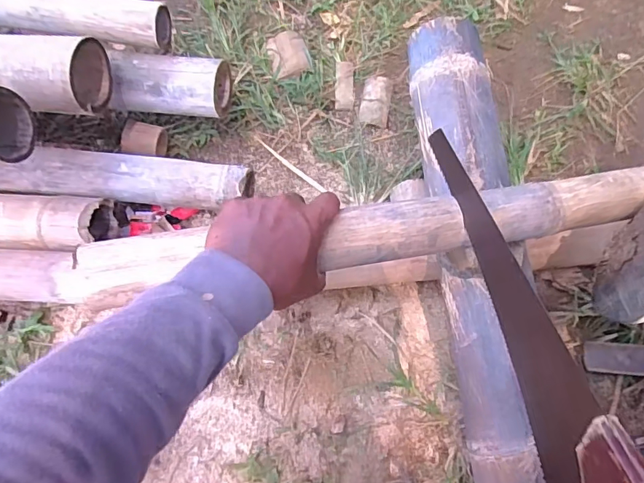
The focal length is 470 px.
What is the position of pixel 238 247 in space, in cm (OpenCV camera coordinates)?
(-6.3, 0.5, 36.5)

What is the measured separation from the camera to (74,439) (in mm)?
221

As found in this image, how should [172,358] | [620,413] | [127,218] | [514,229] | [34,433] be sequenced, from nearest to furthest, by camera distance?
[34,433] < [172,358] < [514,229] < [620,413] < [127,218]

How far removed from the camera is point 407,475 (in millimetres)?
516

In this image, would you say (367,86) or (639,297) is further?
(367,86)

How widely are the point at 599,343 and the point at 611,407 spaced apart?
73mm

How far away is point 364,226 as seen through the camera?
42.7 cm

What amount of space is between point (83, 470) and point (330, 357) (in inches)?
14.33

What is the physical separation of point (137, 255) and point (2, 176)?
1.122 ft

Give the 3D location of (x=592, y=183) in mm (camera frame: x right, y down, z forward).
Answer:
(282, -60, 474)

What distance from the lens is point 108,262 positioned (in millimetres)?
392

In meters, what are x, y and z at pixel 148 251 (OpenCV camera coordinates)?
(-0.143, 0.008, 0.400)

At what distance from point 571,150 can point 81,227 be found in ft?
2.310

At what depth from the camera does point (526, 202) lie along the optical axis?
1.493 ft

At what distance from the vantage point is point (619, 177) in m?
0.479

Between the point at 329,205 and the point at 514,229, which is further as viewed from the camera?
the point at 514,229

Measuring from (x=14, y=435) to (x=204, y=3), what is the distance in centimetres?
82.8

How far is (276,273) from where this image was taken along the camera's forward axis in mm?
365

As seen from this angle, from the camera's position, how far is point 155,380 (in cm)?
26.6

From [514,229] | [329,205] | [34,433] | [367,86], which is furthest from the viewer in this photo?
[367,86]

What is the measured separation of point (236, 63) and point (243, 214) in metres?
0.543

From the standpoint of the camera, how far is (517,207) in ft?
1.485

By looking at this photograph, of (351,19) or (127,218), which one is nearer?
(127,218)
